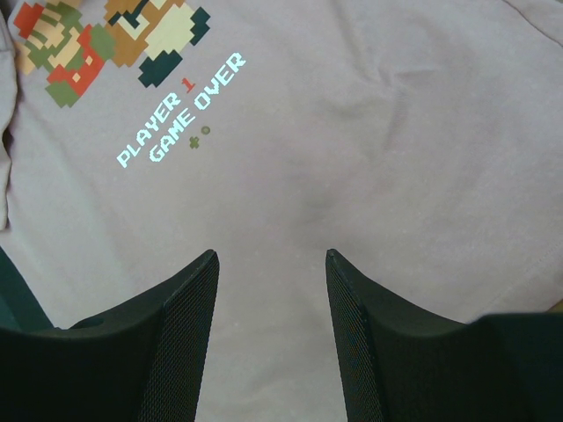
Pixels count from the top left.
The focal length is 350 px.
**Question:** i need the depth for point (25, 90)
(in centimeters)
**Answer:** 33.2

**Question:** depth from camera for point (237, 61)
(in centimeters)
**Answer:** 28.0

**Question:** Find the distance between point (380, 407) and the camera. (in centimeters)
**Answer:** 7.0

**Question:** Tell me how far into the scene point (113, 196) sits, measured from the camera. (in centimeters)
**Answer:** 30.5

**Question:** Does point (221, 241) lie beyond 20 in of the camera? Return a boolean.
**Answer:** False

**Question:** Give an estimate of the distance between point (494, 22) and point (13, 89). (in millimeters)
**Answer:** 419

